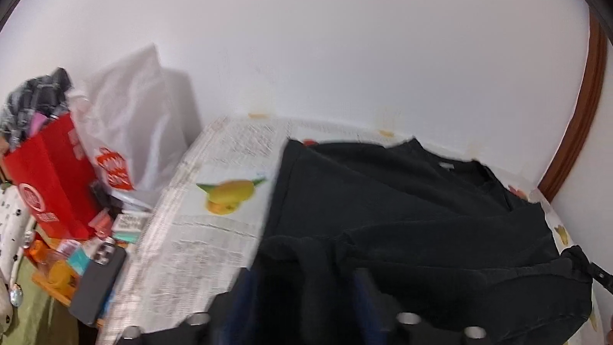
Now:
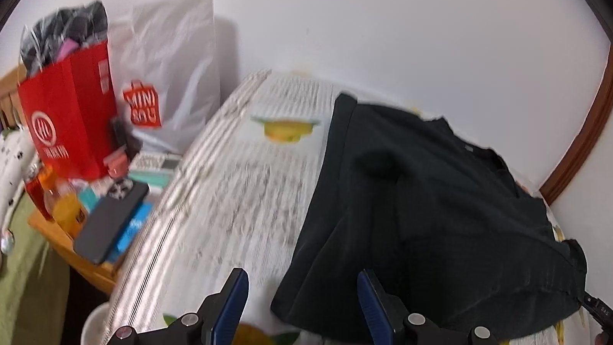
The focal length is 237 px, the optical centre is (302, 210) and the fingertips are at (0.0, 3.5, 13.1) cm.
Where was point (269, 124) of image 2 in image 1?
[212, 192]
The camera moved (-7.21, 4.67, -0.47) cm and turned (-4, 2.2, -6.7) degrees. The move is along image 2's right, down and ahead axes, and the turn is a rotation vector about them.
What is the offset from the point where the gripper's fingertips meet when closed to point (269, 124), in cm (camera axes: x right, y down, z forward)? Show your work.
Match in image 1: (212, 192)
Lens distortion: small
Without the rotation = (212, 192) rotated by (4, -2.2, 6.7) degrees = (204, 164)
Parallax in x = 204 - 269 = -65 px
Pixels from centre = 204 - 302 = -98 px
Depth = (focal length * move right - pixels from centre * move ahead) / parallax = (237 * (-7.21) - (-98) * (-0.47)) / (-65) = (-1708.77 - 46.06) / (-65) = -1754.83 / (-65) = 27.0 cm
Right of the camera ~ -4.0 cm
Down from the camera ~ -10.3 cm
Offset = (right, down, depth) - fingertips = (-4.0, -10.3, 27.0) - (0.0, 3.5, 13.1) = (-4.0, -13.8, 13.9) cm
If I closed now, would that point be between the fingertips? no
